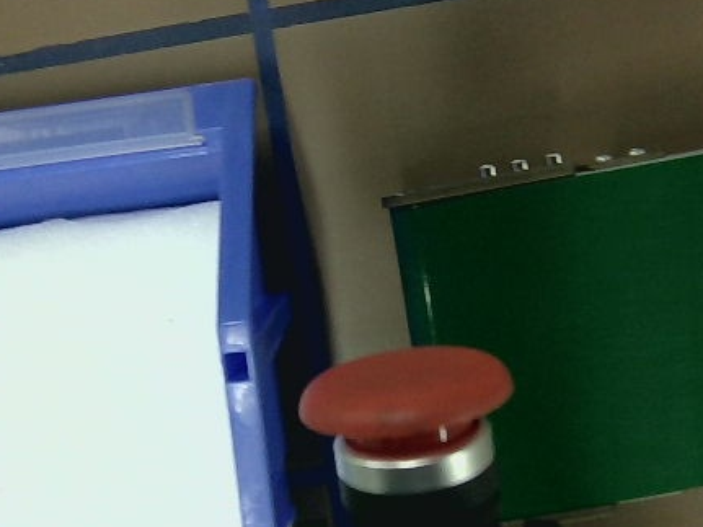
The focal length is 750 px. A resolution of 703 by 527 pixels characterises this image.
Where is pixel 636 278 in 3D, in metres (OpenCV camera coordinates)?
(0.118, 0.006, 0.309)

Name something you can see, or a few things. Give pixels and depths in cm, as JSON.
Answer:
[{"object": "red button", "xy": [405, 395], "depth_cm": 14.9}]

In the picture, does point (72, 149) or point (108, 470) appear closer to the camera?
point (72, 149)

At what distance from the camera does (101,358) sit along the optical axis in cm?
37.5

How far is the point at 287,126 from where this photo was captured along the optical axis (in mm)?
383

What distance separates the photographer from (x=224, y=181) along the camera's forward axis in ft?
1.040

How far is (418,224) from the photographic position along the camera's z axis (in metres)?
0.305

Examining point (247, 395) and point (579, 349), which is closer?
point (247, 395)

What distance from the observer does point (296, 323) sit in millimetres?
390

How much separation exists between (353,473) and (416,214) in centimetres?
17.0

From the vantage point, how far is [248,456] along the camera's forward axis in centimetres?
29.0

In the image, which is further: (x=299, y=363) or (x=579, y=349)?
(x=299, y=363)

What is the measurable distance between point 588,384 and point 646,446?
0.127ft

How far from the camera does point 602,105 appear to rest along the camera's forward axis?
38.3 centimetres

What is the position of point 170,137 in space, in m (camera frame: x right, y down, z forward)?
(-0.078, -0.054, 0.329)

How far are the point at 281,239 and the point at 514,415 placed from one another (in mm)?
147

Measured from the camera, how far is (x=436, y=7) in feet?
1.243

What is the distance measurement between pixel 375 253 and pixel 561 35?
144 millimetres
